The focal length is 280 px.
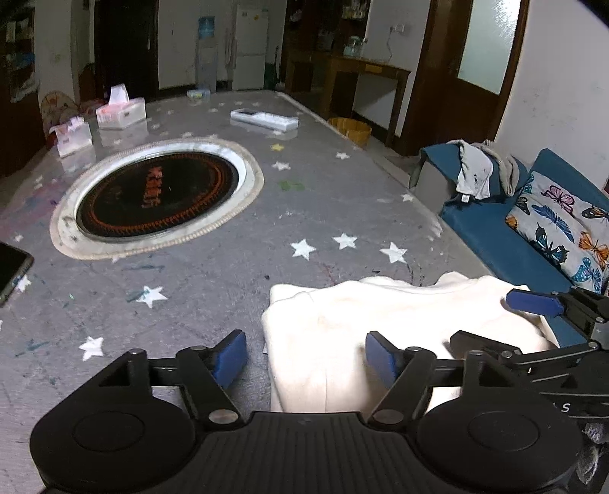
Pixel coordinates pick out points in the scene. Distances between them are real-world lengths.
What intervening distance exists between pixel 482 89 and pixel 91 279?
7.893ft

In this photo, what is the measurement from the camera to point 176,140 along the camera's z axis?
45.4 cm

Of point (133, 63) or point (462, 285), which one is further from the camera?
point (133, 63)

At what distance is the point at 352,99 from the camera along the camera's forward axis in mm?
2631

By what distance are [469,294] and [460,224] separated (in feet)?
2.821

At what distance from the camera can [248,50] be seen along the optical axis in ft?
10.514

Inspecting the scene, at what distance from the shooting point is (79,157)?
40.4cm

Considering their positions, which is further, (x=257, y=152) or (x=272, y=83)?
(x=272, y=83)

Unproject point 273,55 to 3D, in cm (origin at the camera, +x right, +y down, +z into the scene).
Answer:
(-51.8, -339.5, 358.0)

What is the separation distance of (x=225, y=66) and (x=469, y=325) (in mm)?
4753

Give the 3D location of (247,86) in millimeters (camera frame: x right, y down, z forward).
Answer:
(-899, -2776, 3632)

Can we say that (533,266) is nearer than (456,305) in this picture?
No

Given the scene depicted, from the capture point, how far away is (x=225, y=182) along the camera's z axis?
35.0cm

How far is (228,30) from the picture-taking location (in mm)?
3017

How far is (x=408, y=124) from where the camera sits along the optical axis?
206.3 cm

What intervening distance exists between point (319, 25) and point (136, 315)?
465.5cm

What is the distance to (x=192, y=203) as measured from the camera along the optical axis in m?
0.312

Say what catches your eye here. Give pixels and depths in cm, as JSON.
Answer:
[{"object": "star-patterned table", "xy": [236, 274], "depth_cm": 23.8}]
